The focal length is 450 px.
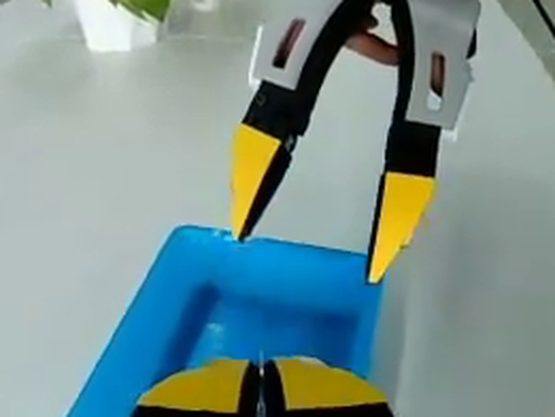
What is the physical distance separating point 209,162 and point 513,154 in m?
0.29

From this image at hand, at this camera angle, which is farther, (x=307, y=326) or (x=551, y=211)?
(x=551, y=211)

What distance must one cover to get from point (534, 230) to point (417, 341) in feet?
0.48

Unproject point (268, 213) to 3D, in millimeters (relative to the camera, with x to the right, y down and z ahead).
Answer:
(-6, 4, 343)

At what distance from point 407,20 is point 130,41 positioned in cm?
51.7

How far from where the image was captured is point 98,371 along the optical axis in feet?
0.62

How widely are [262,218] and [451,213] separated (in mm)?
149

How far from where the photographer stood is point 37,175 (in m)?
0.38

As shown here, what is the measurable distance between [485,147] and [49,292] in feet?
1.31

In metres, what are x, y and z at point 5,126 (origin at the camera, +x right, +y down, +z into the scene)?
(-0.320, -0.089, 0.453)

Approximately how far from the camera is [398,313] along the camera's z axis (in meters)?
0.27

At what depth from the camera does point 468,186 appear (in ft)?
1.18

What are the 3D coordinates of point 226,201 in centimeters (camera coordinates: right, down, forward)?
(-4.0, -0.6, 35.5)

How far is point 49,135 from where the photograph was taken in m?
0.44

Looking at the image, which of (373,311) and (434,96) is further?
(373,311)

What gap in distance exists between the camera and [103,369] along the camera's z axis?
193 millimetres

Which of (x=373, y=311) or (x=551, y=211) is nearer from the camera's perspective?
(x=373, y=311)

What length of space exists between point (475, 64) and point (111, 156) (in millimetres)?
468

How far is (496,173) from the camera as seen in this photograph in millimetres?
372

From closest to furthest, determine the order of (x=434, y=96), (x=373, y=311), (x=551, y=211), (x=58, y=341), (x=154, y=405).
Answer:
(x=154, y=405), (x=434, y=96), (x=373, y=311), (x=58, y=341), (x=551, y=211)

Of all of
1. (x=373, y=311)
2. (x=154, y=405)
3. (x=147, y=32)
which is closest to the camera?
(x=154, y=405)

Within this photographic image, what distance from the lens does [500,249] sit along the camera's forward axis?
0.31 meters

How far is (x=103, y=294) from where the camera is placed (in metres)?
0.29
